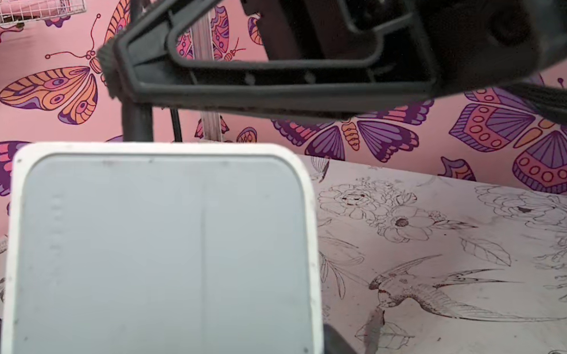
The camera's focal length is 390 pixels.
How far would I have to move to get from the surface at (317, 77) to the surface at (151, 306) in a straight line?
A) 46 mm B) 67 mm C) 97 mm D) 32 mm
B

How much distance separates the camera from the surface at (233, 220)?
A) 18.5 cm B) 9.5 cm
B

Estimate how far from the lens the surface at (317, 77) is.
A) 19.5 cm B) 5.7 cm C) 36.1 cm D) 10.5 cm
D

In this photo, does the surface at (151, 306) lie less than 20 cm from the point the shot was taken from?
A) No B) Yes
B

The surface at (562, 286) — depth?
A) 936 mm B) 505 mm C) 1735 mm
B

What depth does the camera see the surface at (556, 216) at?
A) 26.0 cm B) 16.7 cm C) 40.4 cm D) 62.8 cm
D

